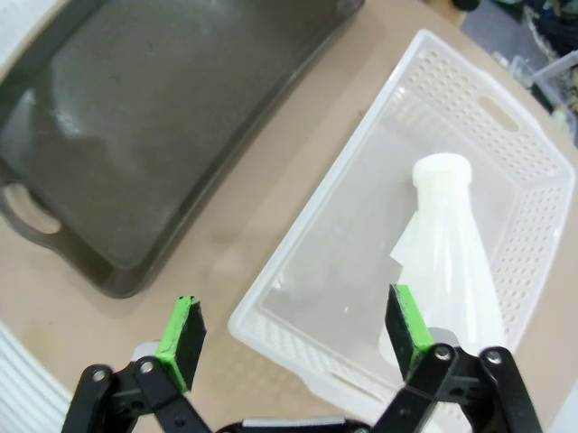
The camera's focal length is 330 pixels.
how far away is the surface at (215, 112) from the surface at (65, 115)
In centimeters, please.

Around 16cm.

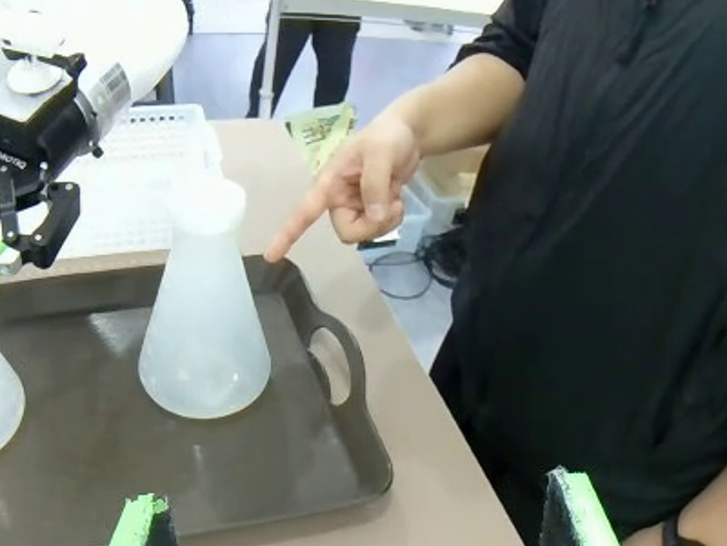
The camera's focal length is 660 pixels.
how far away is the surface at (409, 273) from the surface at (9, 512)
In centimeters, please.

Around 183cm.

